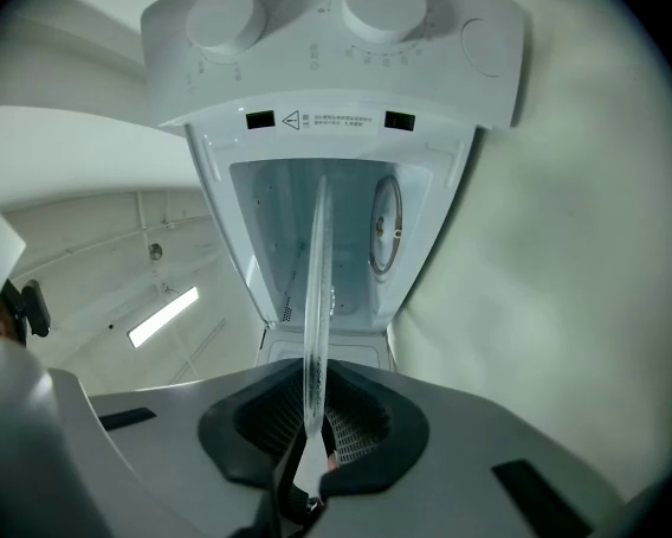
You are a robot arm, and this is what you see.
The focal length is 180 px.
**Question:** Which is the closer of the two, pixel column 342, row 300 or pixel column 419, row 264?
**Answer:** pixel column 419, row 264

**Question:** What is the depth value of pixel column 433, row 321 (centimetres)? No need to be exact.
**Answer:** 22

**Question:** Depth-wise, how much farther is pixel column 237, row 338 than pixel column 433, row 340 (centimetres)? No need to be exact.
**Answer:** 360

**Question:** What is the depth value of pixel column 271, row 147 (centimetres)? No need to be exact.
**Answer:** 13

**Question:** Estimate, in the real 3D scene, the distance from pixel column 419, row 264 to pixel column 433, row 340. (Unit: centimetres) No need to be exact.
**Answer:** 10

